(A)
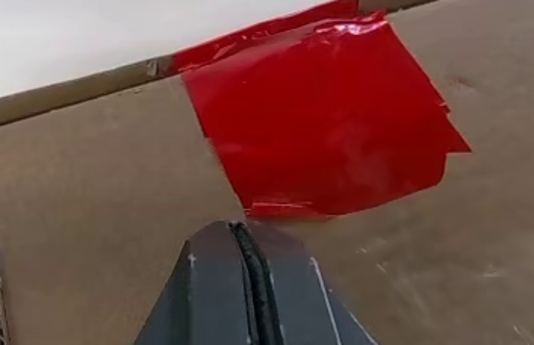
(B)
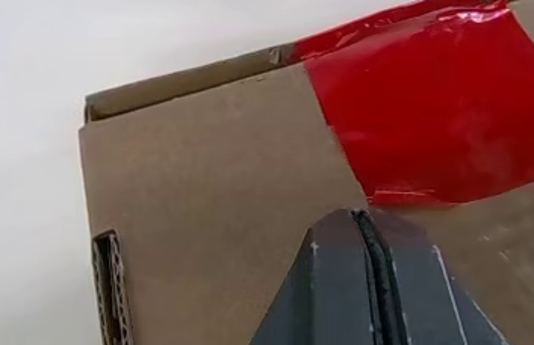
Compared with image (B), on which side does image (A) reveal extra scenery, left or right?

Right

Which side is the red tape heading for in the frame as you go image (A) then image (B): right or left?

Right

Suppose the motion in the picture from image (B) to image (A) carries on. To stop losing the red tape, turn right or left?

Left

